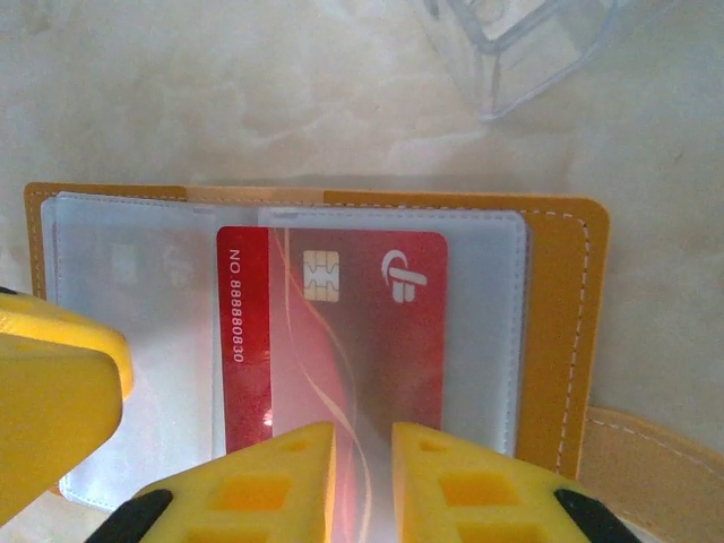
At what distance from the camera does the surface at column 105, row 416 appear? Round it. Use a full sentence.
The estimated depth of the surface at column 105, row 416 from the camera is 8 centimetres.
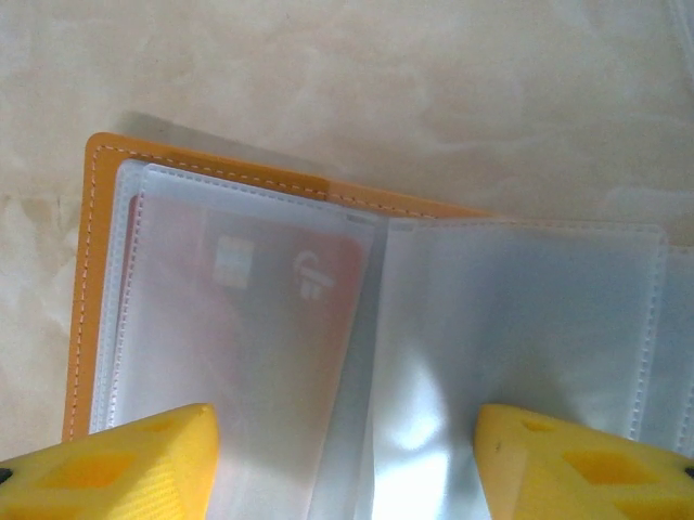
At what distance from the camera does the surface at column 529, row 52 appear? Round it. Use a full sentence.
The estimated depth of the surface at column 529, row 52 from the camera is 8 centimetres.
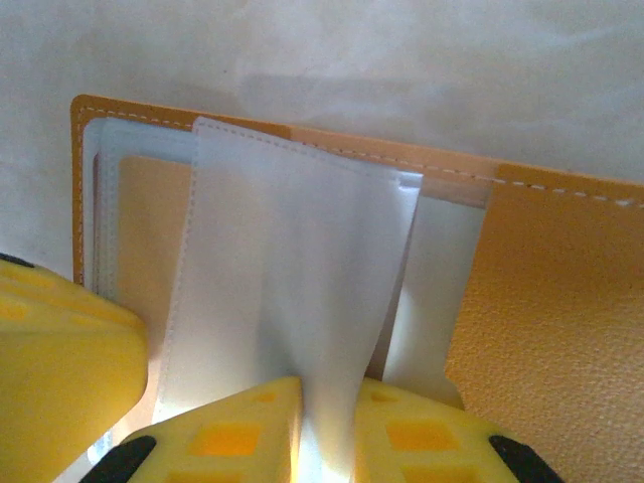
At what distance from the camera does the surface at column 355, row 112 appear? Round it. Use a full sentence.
The estimated depth of the surface at column 355, row 112 from the camera is 8 centimetres.
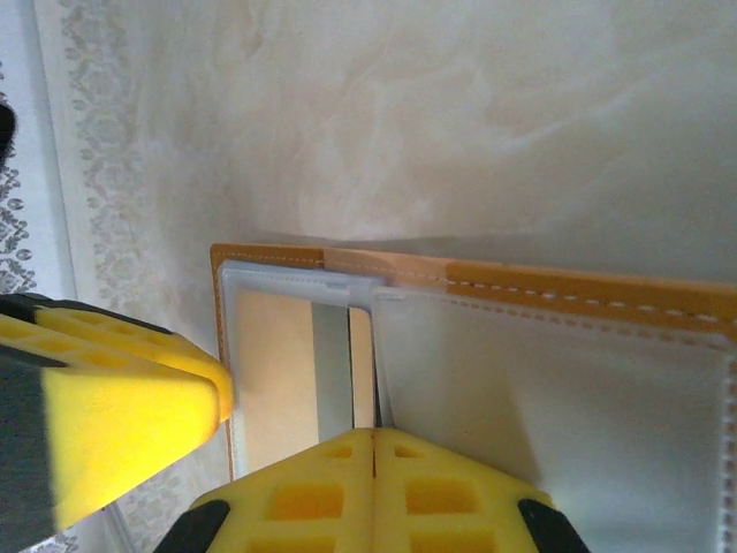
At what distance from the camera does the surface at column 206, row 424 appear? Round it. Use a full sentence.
The estimated depth of the surface at column 206, row 424 from the camera is 12 centimetres.
